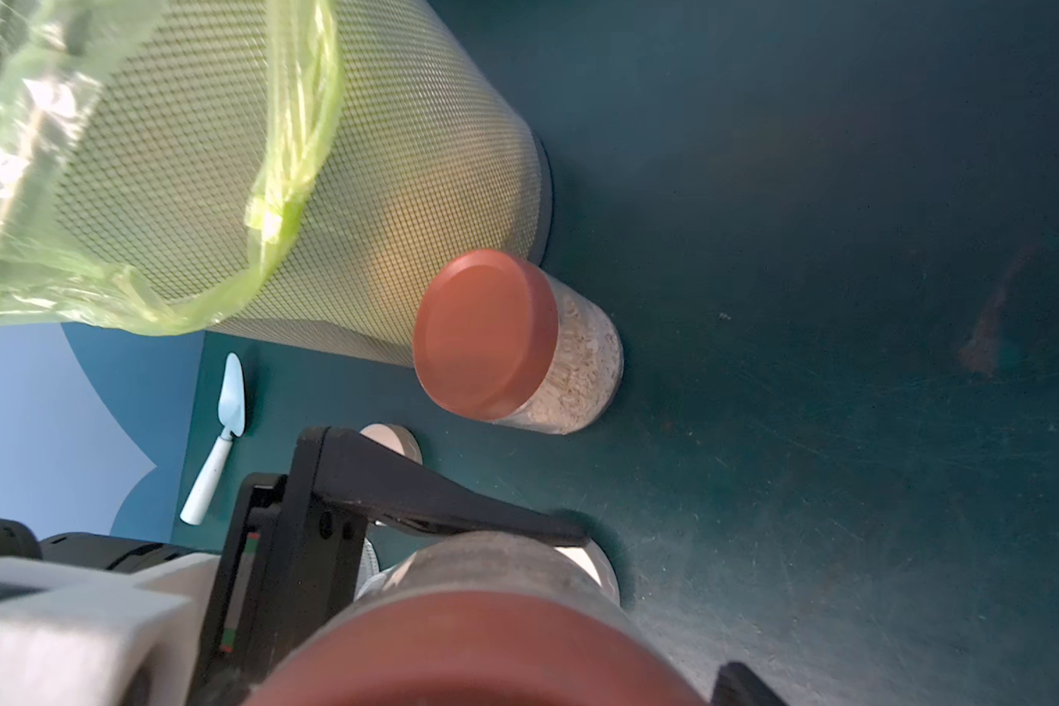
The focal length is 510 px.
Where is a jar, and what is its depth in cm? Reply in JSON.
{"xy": [518, 346], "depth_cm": 24.1}
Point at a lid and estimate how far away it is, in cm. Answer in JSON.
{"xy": [488, 308], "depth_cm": 25.5}
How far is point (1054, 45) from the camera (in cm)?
21.6
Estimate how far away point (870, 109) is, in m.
0.256
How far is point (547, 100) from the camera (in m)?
0.388
